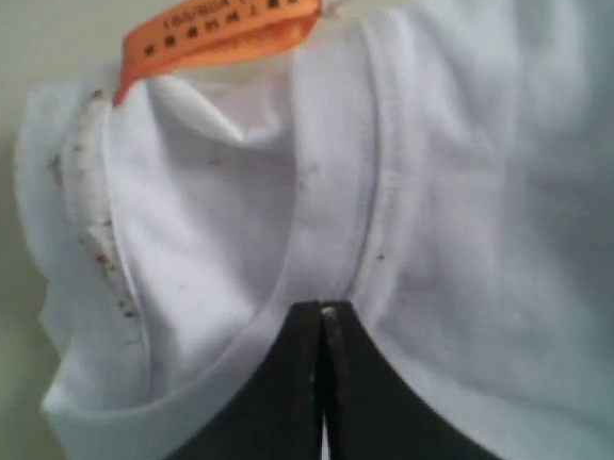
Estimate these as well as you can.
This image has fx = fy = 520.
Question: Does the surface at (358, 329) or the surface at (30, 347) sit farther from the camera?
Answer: The surface at (30, 347)

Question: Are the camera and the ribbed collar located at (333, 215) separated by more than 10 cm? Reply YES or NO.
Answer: YES

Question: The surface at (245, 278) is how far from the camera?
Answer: 14.0 cm

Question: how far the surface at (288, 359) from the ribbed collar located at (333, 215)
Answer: 5.8 cm

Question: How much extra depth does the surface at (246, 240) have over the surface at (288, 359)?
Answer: 5.2 cm

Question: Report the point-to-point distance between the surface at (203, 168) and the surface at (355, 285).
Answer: 5.3 cm

